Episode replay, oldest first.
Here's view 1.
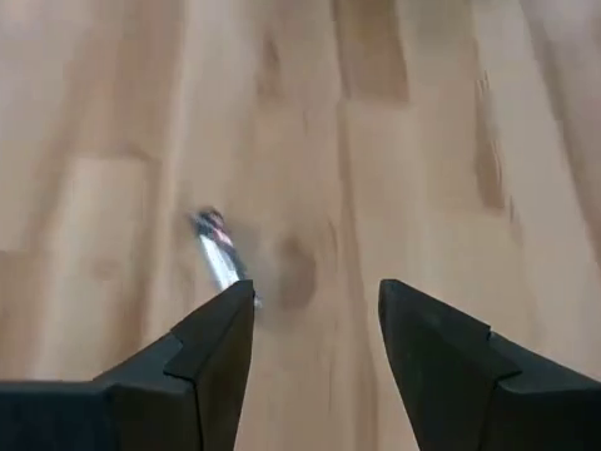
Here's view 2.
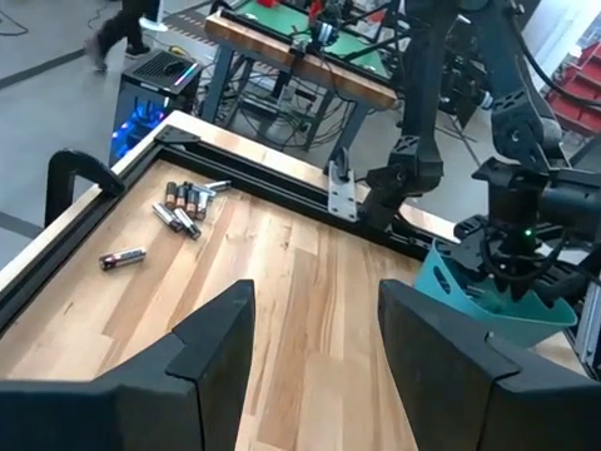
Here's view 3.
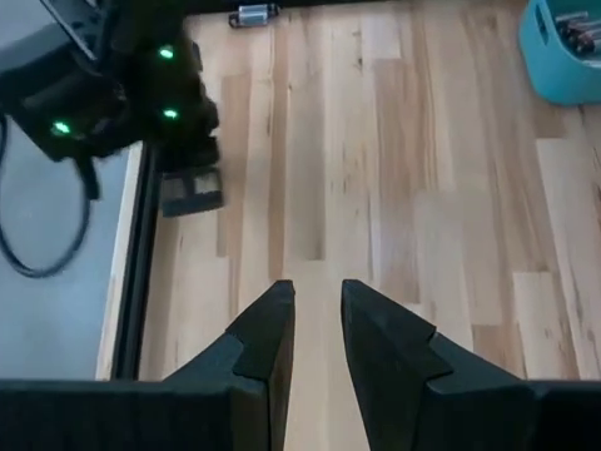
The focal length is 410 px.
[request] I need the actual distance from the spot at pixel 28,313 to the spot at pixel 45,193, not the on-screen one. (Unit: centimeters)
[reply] Roughly 43 cm.
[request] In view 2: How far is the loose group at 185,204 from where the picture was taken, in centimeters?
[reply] Roughly 55 cm.
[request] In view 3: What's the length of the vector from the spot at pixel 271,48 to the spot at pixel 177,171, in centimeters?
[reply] Roughly 23 cm.
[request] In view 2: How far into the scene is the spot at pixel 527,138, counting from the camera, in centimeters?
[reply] Roughly 47 cm.
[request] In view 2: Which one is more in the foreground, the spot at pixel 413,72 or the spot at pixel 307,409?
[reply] The spot at pixel 307,409.
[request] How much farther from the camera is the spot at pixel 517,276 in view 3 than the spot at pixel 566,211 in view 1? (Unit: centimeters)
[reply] 18 cm.
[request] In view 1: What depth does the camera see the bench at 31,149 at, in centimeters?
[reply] Roughly 19 cm.
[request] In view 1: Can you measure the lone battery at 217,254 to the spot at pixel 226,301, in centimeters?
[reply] Roughly 10 cm.
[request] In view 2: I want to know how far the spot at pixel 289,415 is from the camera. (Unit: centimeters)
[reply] Roughly 38 cm.
